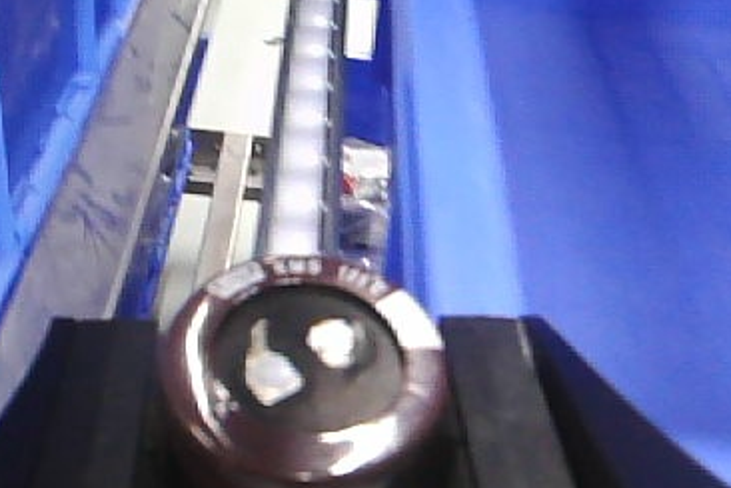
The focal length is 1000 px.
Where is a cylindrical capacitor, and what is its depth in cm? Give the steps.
Position in the image: (302, 365)
Edges: (174, 445), (430, 445)
Span in the image = 430 − 174 = 256 px
Actual span ≈ 2.4 cm
Depth = focal length × actual span ÷ span in the image = 1000 × 2.4 ÷ 256 = 9.4 cm
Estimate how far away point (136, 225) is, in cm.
41.8
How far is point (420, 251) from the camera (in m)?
0.168
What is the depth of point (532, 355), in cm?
10.3
